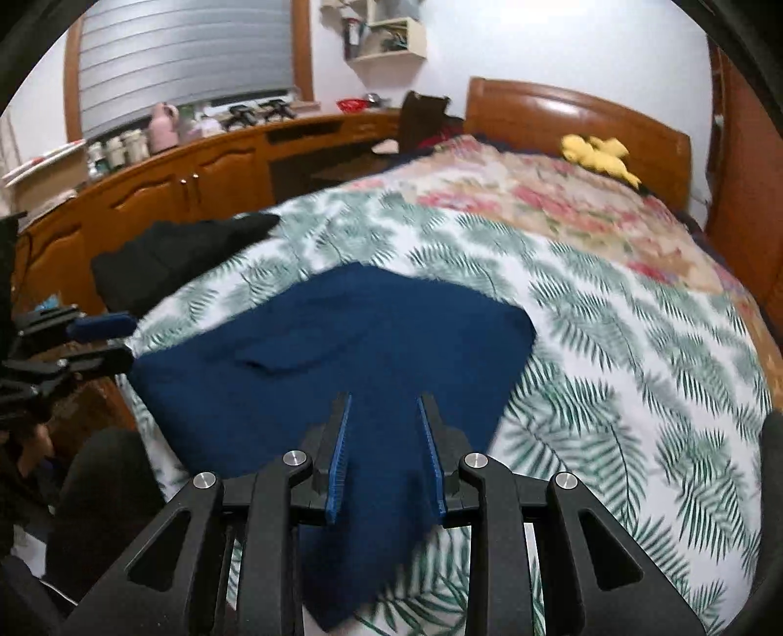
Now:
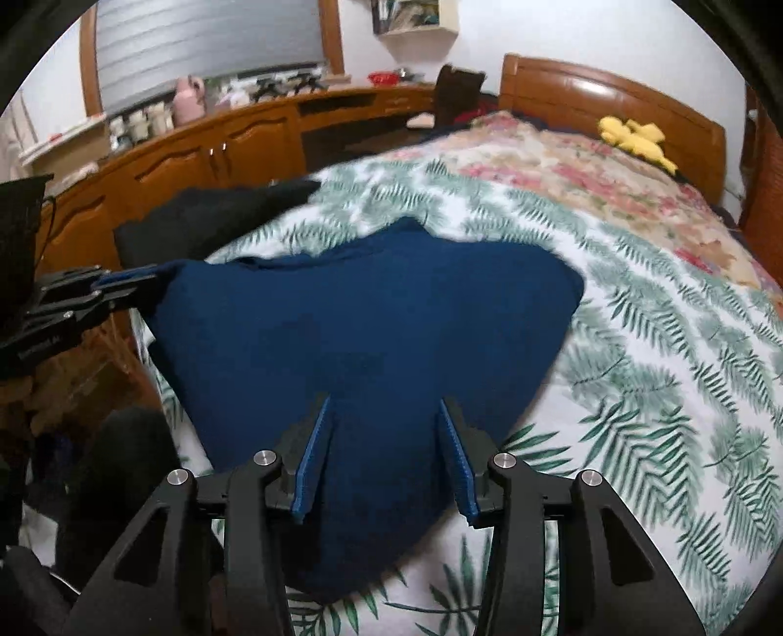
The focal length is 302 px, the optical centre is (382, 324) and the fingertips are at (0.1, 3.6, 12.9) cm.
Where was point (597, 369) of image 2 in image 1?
[528, 387]
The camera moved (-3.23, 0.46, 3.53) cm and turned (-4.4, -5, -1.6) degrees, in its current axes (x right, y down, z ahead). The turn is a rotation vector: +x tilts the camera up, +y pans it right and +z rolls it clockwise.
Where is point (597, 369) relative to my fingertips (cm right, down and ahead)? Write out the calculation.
In image 1: (528, 387)
Lens distortion: too large to triangulate
Depth ≈ 22.4 cm
Right of the camera ≈ 19.8 cm
Down from the camera ≈ 4.1 cm
Offset = (right, down, depth) − fingertips = (19.8, 4.1, 22.4) − (0.1, 3.6, 12.9) = (19.7, 0.5, 9.5) cm
Between the fingers? no
